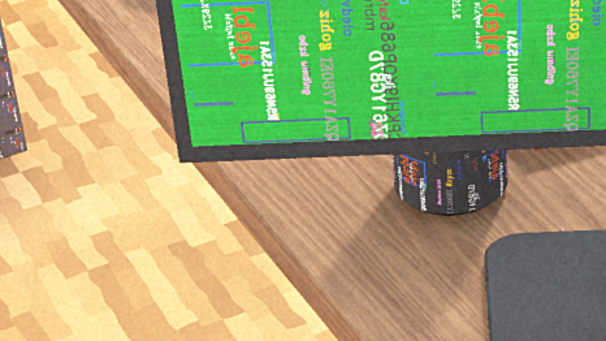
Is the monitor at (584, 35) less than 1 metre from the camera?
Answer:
yes
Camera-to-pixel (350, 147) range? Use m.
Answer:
The picture puts pixel (350, 147) at a depth of 0.911 metres.
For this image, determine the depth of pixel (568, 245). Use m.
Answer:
Along the camera's viewing axis, pixel (568, 245) is 1.026 metres out.
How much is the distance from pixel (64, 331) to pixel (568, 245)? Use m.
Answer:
Pixel (64, 331) and pixel (568, 245) are 1.545 metres apart.
